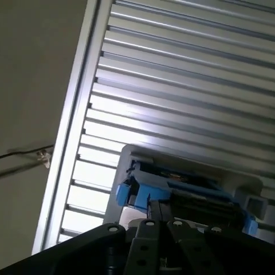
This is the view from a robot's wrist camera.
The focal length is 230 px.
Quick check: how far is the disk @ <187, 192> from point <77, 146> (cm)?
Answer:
Close to 19.6 centimetres.
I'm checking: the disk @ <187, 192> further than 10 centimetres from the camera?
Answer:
yep
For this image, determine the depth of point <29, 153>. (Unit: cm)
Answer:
Maybe 114.2 centimetres.
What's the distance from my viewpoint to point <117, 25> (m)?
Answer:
About 0.335 metres.
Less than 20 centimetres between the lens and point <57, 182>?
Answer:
nope
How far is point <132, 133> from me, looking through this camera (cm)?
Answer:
The depth is 33.8 centimetres.
